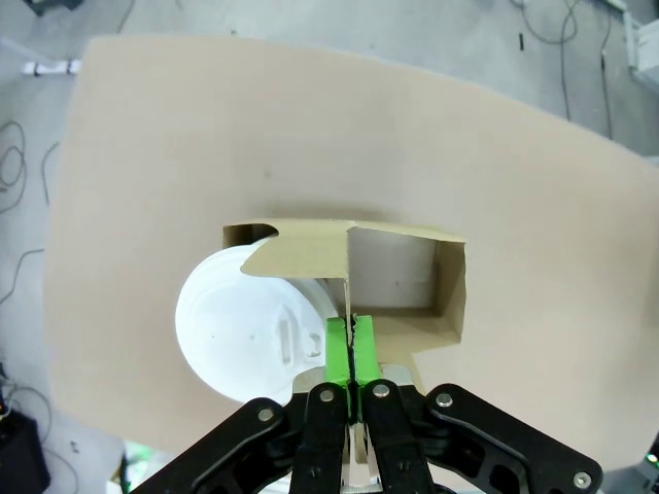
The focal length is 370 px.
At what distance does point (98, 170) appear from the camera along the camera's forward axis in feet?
1.43

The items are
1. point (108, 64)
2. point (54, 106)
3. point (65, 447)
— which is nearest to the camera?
point (108, 64)

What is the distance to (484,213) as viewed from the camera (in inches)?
17.95

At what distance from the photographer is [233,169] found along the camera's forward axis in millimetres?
442

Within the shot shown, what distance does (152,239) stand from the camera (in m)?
0.45

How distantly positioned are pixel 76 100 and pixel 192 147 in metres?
0.21

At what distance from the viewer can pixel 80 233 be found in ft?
1.45

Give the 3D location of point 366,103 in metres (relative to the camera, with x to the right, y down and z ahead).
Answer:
(0.046, -0.185, 0.438)

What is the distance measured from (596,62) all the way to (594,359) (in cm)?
147.9

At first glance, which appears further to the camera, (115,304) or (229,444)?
(115,304)

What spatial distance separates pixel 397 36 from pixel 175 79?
3.527 feet

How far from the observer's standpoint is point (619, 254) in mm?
468

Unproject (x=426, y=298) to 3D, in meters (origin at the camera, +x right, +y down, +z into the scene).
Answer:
(0.125, 0.059, 0.465)

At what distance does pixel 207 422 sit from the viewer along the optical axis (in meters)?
0.47

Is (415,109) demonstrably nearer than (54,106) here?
Yes

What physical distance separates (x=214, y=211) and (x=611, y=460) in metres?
0.86

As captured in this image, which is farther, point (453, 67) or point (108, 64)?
point (453, 67)

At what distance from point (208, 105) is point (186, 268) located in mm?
209

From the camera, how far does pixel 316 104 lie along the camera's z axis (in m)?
0.44

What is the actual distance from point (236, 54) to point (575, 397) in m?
0.73

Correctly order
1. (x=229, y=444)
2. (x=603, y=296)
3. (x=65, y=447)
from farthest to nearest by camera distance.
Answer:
(x=65, y=447), (x=603, y=296), (x=229, y=444)

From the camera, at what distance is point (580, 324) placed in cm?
47.7

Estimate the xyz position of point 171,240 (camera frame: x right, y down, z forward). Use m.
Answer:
(-0.201, -0.016, 0.448)
